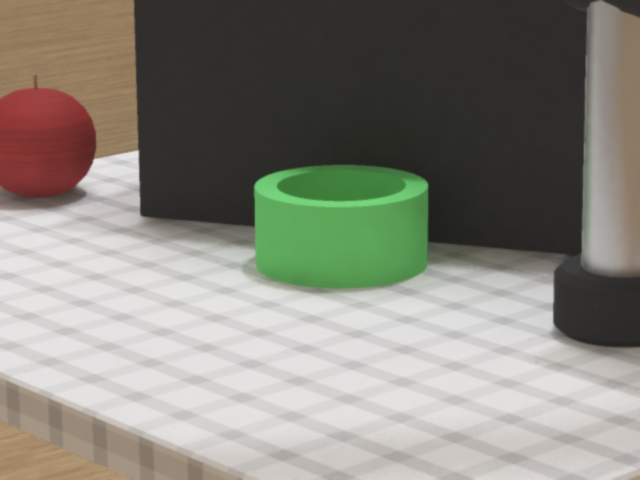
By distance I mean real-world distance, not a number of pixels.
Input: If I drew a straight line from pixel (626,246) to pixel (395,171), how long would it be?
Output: 0.22 m or so.
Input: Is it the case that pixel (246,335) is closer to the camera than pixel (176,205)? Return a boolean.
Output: true
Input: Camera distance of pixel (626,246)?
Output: 1.18 m or so.
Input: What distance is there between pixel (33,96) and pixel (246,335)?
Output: approx 0.34 m
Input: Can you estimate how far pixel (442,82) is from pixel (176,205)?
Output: That's roughly 0.20 m.
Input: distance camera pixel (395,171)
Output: Close to 1.36 m.
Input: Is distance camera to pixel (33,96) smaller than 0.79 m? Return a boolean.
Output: false
